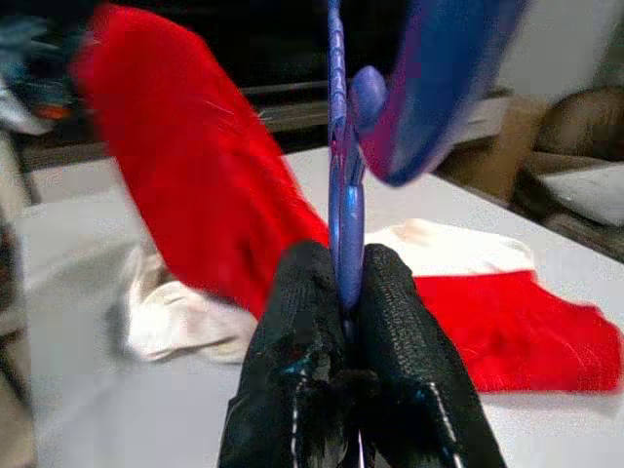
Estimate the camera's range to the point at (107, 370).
Around 34.7 cm.

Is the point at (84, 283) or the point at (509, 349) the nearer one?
The point at (509, 349), I think.

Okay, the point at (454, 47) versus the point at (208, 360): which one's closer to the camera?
Going with the point at (454, 47).

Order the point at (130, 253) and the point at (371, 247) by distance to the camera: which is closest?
The point at (371, 247) is in front.

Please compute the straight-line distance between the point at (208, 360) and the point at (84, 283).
Straight line: 18.9 cm.

